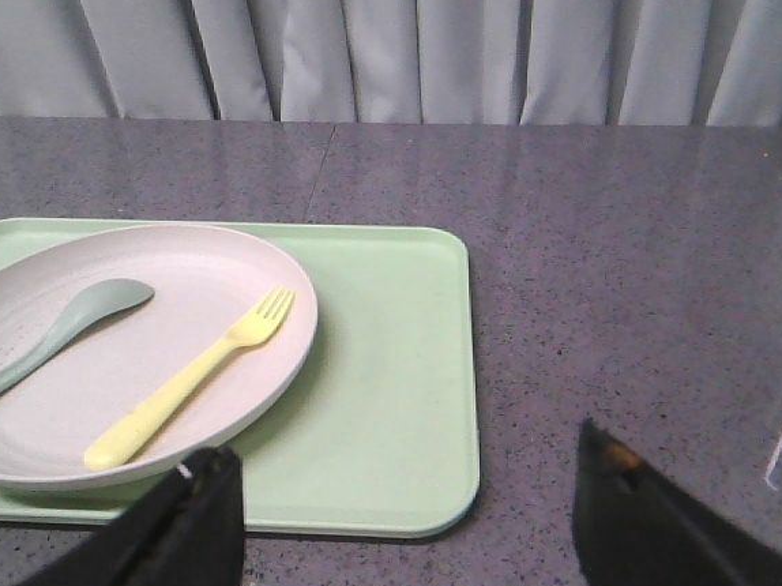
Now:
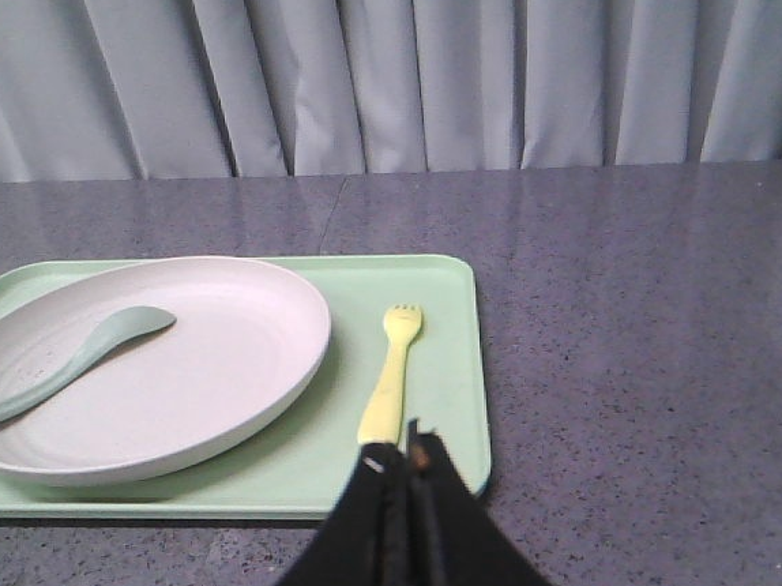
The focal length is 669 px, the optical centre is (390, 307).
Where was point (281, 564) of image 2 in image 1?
[262, 581]
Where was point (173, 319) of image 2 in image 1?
[152, 293]
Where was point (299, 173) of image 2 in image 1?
[285, 119]
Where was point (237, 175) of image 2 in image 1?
[219, 117]
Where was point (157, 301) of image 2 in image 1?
[135, 272]
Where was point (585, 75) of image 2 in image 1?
[594, 28]
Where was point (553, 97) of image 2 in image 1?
[559, 50]
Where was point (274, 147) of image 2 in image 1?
[259, 89]
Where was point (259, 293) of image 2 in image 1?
[243, 266]
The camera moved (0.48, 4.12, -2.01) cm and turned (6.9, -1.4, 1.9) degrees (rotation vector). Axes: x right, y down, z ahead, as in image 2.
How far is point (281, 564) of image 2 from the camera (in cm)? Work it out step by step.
Match in image 1: (262, 581)
Lens distortion: small
With the camera's turn undone = (262, 581) rotated by (-6.9, 1.4, -1.9) degrees = (283, 683)
Disparity in y = 683 − 564 = 119 px
Pixels from centre = 683 − 307 = 376 px
Depth = (focal length × move down − pixels from centre × move ahead) / disparity = (669 × 4.12 − 376 × (-2.01)) / 119 = (2756.28 − (-755.76)) / 119 = 3512.04 / 119 = 29.5 cm
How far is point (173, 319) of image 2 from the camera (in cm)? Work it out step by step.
Match in image 1: (152, 293)
Lens distortion: small
With the camera's turn undone = (152, 293) rotated by (-6.9, 1.4, -1.9) degrees = (170, 381)
Disparity in y = 381 − 319 = 62 px
Pixels from centre = 381 − 307 = 74 px
Depth = (focal length × move down − pixels from centre × move ahead) / disparity = (669 × 4.12 − 74 × (-2.01)) / 62 = (2756.28 − (-148.74)) / 62 = 2905.02 / 62 = 46.9 cm
